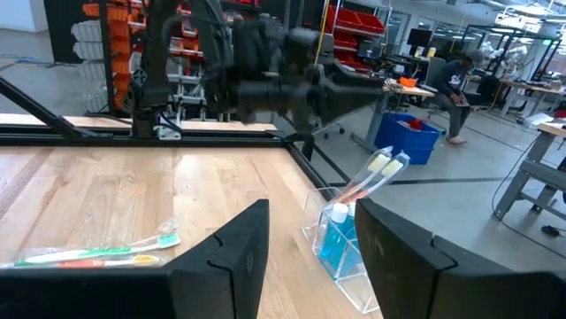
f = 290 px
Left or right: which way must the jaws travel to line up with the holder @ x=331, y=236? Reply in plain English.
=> With respect to the fingers, the holder @ x=331, y=236 is located on the right.
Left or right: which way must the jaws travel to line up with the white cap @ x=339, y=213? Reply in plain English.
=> With respect to the fingers, the white cap @ x=339, y=213 is located on the right.
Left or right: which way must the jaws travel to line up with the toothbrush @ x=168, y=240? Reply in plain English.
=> With respect to the fingers, the toothbrush @ x=168, y=240 is located on the left.
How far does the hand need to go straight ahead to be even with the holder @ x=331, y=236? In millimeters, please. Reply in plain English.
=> The forward offset of the holder @ x=331, y=236 from the gripper's fingertips along the approach axis is 259 millimeters.
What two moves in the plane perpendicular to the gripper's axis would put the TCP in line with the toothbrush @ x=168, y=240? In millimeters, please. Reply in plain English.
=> Aligning the claw with the toothbrush @ x=168, y=240 in gripper coordinates takes 184 millimeters left and 204 millimeters down.
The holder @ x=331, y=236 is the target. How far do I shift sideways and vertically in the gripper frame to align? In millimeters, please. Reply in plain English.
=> The alignment correction needed for the holder @ x=331, y=236 in the tool frame is 58 millimeters right and 195 millimeters down.
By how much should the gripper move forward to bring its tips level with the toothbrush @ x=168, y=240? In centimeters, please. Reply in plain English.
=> Measured along the approach axis, the fingertips are short of the toothbrush @ x=168, y=240 by 26.0 centimeters.
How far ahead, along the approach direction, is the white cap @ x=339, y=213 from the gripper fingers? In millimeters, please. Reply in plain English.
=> The forward offset of the white cap @ x=339, y=213 from the gripper's fingertips along the approach axis is 265 millimeters.
